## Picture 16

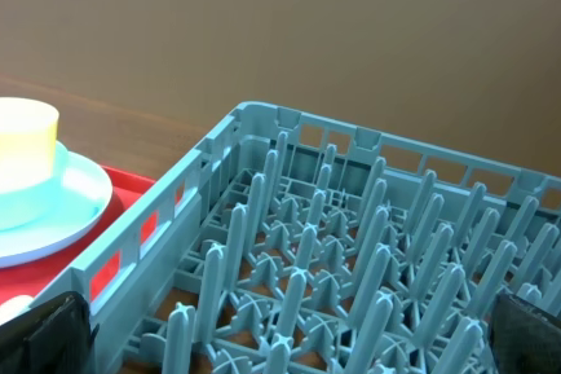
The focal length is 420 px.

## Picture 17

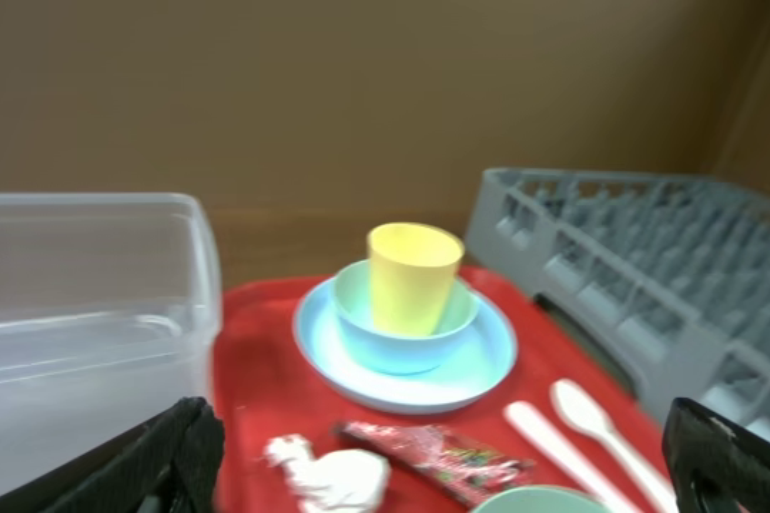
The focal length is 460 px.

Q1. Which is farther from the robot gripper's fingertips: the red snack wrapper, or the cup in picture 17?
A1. The cup.

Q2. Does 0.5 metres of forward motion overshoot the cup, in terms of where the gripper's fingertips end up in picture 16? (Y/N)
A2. Y.

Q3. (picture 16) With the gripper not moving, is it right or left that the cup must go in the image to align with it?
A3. Right.

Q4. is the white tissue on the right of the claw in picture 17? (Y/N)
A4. N.

